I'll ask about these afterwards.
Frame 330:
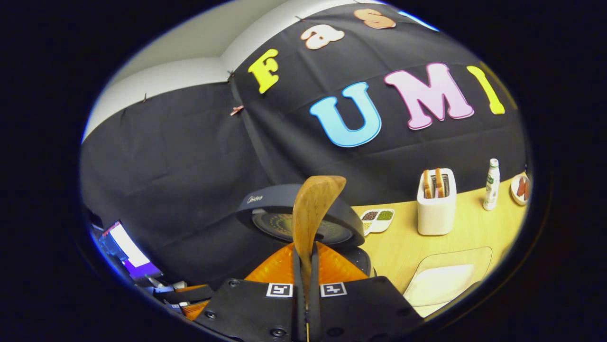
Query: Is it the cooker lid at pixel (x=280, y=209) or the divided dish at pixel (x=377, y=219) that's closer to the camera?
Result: The cooker lid.
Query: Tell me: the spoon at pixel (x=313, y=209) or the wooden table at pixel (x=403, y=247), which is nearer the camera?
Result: The spoon.
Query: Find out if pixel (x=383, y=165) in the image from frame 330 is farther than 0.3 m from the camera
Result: Yes.
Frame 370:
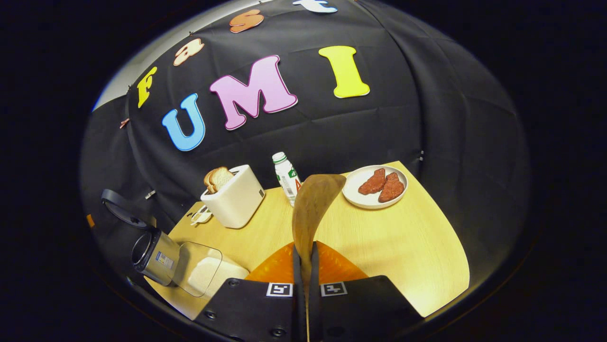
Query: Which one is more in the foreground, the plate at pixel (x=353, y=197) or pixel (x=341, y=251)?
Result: Pixel (x=341, y=251).
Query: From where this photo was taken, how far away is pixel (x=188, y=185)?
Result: 0.772 m.
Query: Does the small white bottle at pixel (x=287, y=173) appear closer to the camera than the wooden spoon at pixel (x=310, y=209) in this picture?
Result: No.
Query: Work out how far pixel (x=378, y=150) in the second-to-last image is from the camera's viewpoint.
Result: 0.651 m.
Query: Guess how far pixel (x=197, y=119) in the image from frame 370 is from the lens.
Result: 0.594 m.
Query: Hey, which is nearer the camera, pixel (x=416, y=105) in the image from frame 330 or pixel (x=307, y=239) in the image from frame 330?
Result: Pixel (x=307, y=239) in the image from frame 330.
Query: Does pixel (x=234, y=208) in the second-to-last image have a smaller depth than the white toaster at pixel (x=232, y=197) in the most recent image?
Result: No.
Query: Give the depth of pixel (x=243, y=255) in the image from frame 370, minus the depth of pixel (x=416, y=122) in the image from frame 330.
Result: -0.144 m.
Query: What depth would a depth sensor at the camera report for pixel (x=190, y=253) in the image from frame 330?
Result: 0.696 m.
